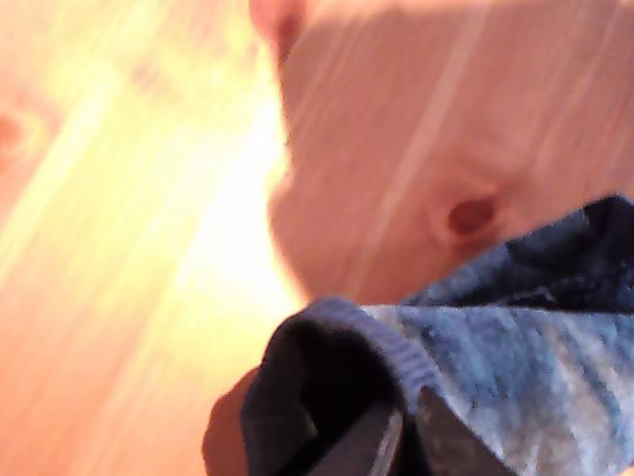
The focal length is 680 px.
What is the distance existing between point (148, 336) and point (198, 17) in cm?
10.0

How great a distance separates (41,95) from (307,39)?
0.08 meters

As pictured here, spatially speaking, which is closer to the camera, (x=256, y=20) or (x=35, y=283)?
(x=35, y=283)

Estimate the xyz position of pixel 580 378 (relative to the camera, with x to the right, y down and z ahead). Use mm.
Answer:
(63, 34, 156)

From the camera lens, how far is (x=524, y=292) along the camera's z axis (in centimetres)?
19.1

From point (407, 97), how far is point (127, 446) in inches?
5.35

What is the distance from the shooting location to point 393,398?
119 mm

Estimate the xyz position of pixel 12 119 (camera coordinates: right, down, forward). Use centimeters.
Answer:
(-8.6, -3.4, 20.8)

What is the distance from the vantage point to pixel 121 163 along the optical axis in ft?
0.69

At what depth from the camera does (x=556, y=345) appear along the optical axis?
0.507 feet

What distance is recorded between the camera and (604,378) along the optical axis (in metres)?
0.16

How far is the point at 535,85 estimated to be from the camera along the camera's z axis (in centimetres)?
23.0

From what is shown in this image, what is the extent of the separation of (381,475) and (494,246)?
122 mm

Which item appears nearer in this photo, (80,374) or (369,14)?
(80,374)

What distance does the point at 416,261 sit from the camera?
21.4 centimetres

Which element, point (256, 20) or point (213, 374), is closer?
point (213, 374)

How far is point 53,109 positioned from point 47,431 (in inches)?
3.61

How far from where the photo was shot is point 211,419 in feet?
0.65

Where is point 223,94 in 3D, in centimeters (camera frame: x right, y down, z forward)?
(-2.8, -4.4, 21.7)

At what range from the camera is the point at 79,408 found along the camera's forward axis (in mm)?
195

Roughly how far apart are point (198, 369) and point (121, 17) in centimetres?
10.9
